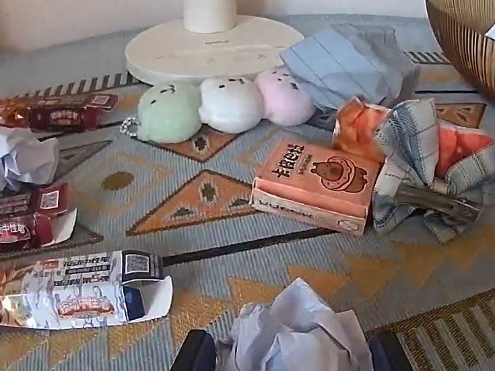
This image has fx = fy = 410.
### In the real world, how wide is the orange snack box at (310,184)? [centimeters] No need to be exact. Don't use digits.
Five centimetres

### How far from the orange snack box at (310,184) is the toy at (287,105)? [centimeters] No need to be exact. Don't use digits.
Eight centimetres

### Which sits closer to the camera, the orange snack box at (310,184) or the toy at (287,105), in this frame?
The orange snack box

